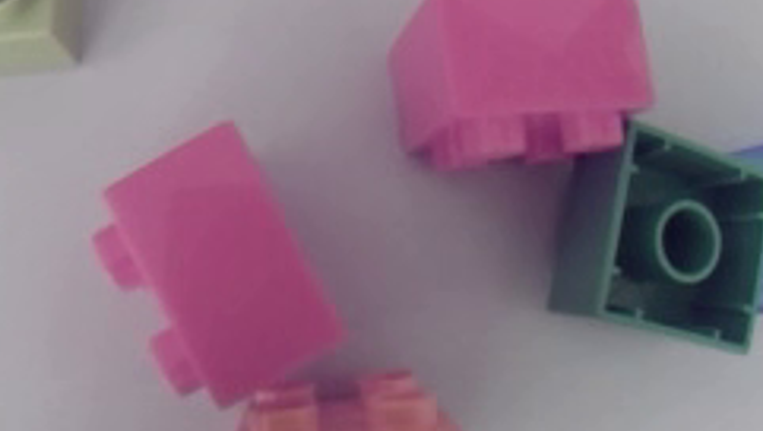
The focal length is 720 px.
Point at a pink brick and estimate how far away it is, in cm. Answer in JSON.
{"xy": [201, 245], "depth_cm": 8.7}
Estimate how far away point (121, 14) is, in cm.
11.3
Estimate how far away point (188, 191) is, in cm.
8.7
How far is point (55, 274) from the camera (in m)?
0.114
